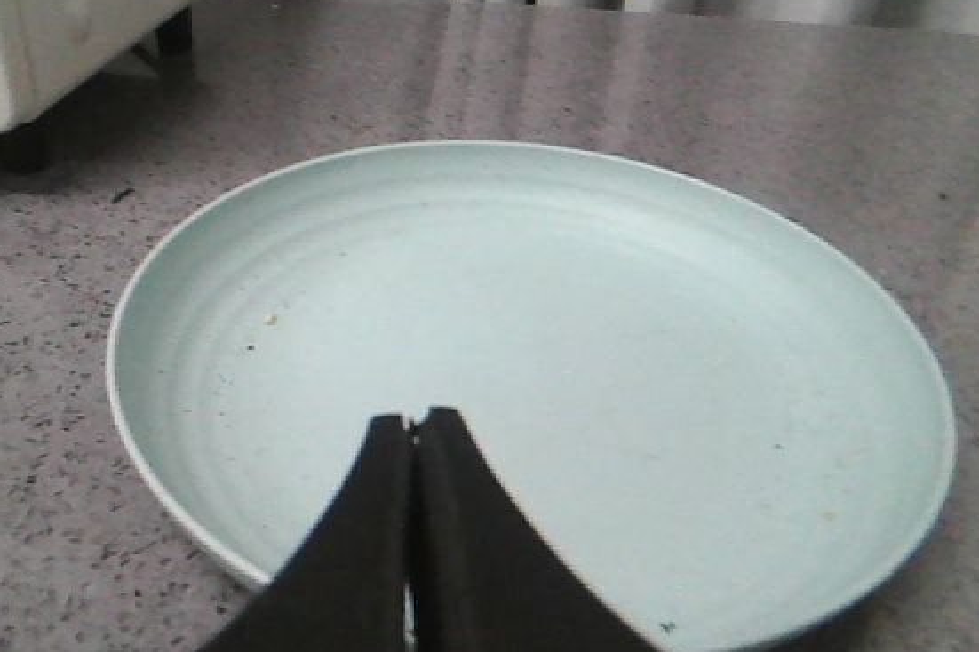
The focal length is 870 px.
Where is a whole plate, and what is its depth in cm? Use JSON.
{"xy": [709, 409], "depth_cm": 22.8}
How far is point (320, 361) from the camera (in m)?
0.240
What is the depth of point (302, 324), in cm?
25.4
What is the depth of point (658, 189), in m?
0.296
